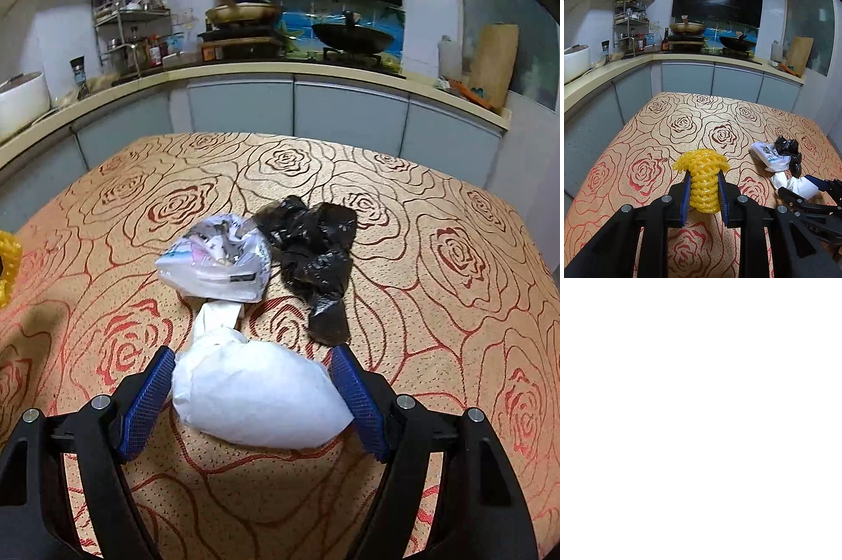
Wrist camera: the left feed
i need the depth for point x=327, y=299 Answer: 5 in
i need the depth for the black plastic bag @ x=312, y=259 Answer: 5 in
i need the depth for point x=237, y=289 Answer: 5 in
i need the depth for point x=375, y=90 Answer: 24 in
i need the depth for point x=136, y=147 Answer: 14 in
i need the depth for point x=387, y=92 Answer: 24 in
